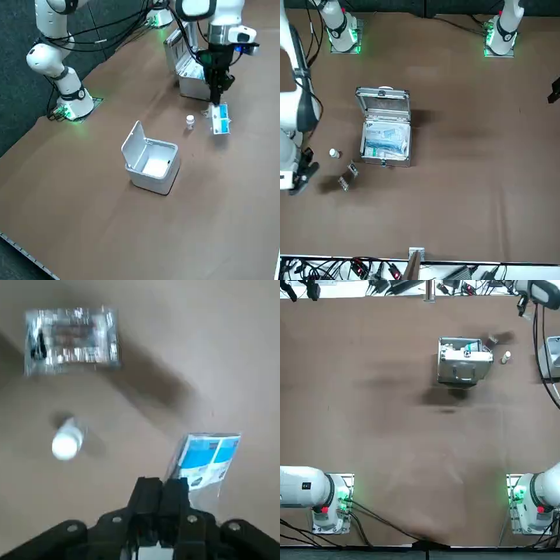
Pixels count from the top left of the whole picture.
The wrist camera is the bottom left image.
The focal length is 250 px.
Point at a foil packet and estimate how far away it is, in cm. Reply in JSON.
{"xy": [71, 340], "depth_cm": 30.3}
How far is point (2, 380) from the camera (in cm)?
30.7
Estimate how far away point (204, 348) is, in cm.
33.0
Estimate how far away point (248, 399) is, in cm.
36.3
